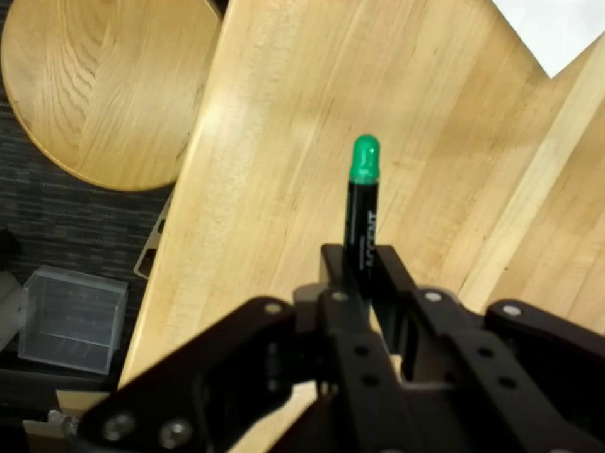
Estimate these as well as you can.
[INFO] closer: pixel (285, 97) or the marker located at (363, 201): The marker located at (363, 201)
